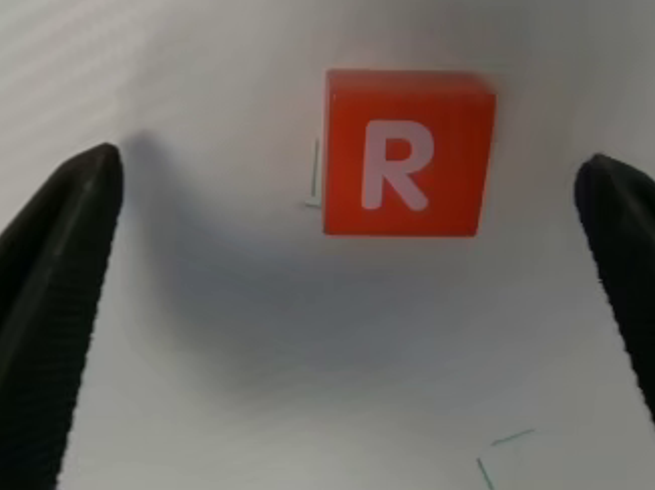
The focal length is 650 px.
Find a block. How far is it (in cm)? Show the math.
Pixel: (410, 117)
Edge pixels: (409, 71), (409, 235)
Size in the image = 235 − 71 = 164 px
True size ≈ 3.1 cm
Distance from the camera = focal length × true size / size in the image = 650 × 3.1 / 164 = 12.3 cm
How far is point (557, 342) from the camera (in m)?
0.152
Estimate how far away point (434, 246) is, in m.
0.141
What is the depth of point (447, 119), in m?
0.113
